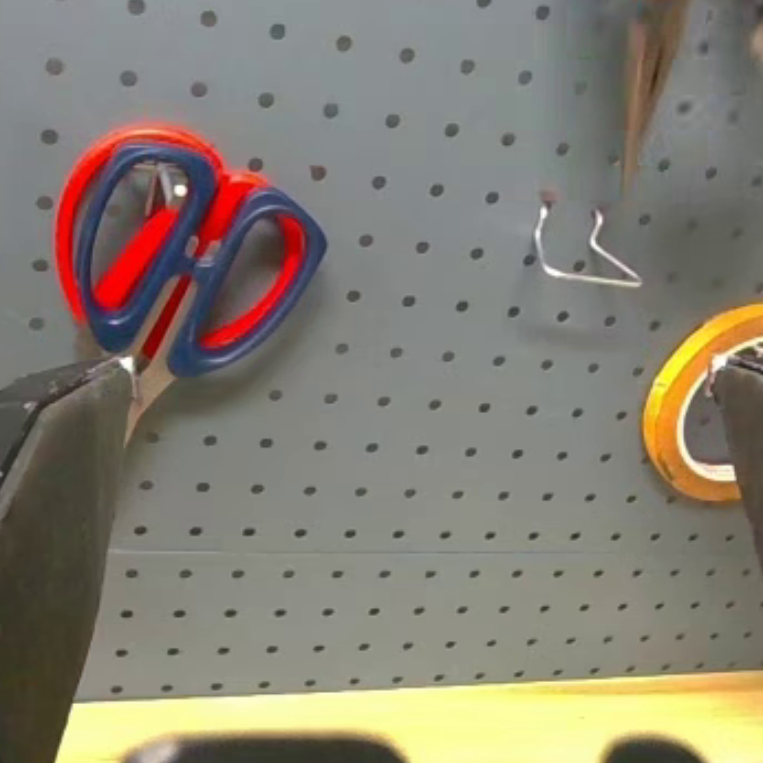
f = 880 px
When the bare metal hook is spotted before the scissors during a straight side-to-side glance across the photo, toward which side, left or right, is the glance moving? Left.
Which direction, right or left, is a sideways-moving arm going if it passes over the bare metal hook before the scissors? Left.
